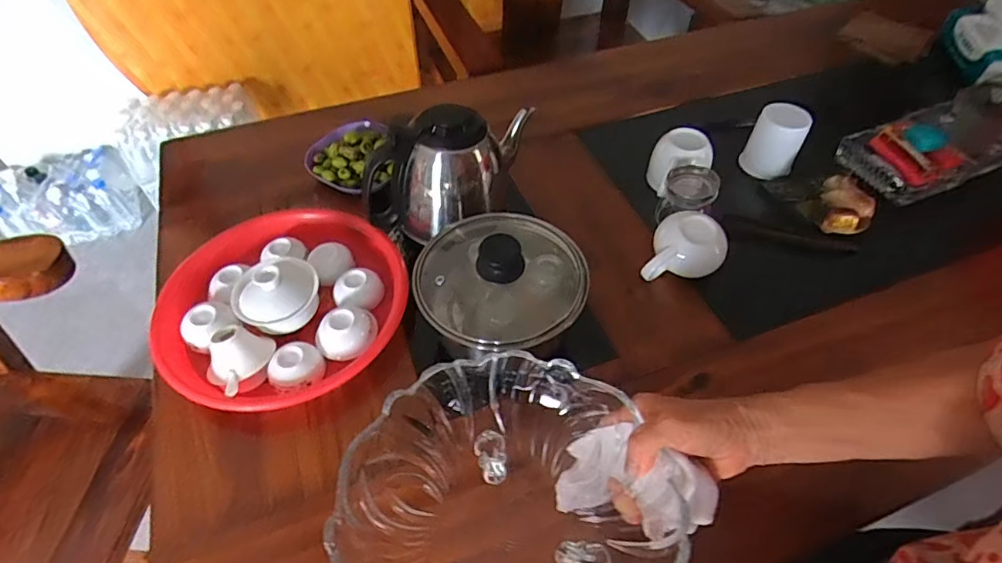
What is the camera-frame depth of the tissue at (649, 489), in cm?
40.3
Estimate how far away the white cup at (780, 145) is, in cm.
72.3
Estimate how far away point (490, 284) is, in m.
0.467
